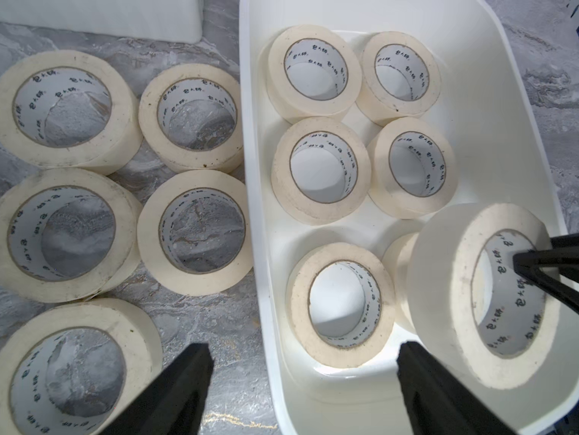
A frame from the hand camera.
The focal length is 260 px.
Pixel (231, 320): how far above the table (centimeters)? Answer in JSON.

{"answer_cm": 0.0}

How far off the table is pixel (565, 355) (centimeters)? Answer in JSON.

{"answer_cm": 7.1}

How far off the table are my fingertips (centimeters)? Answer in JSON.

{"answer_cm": 19.4}

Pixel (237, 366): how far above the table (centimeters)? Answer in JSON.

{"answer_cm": 0.0}

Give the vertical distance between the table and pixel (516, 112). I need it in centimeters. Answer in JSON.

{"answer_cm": 7.7}

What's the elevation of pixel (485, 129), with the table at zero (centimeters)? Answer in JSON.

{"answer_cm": 3.6}

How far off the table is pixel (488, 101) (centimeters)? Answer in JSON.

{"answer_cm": 5.0}

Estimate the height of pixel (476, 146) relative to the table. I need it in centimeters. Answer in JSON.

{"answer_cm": 1.9}

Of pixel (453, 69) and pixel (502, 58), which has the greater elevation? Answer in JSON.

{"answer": "pixel (502, 58)"}

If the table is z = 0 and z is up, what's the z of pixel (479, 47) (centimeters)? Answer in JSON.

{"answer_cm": 6.1}

